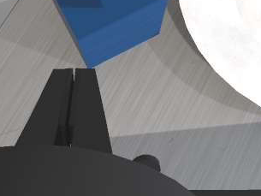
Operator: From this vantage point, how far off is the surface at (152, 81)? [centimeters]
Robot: Around 24.7 cm.
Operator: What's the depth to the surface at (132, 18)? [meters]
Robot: About 0.201 m from the camera.
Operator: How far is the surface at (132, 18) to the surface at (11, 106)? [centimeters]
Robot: Estimated: 11.1 cm.
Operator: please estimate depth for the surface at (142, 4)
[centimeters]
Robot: About 19.5 cm from the camera.
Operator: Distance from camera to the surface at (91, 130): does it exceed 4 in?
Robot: No.
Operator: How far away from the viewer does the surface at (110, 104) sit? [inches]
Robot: It's 9.6 in away.
